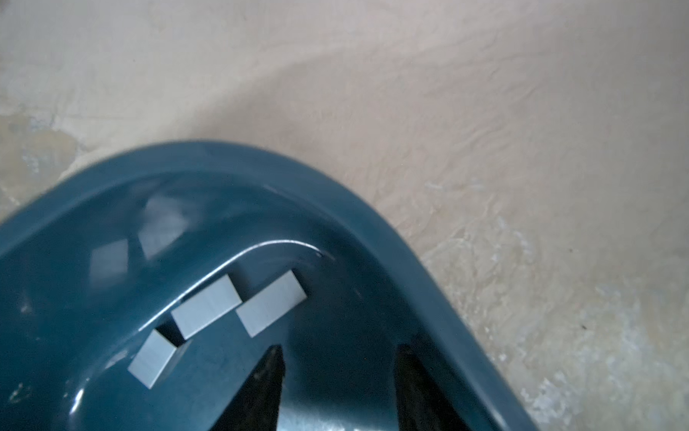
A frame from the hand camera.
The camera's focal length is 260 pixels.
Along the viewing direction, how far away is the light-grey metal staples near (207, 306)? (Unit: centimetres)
10.3 centimetres.
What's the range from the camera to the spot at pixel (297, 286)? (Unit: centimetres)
10.3 centimetres.
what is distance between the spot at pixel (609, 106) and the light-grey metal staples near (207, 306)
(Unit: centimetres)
18.7 centimetres.
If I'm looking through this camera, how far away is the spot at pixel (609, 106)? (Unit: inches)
4.5 inches.
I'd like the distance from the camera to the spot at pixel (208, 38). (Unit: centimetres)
11.8 centimetres.
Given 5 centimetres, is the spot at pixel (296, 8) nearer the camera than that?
Nope.
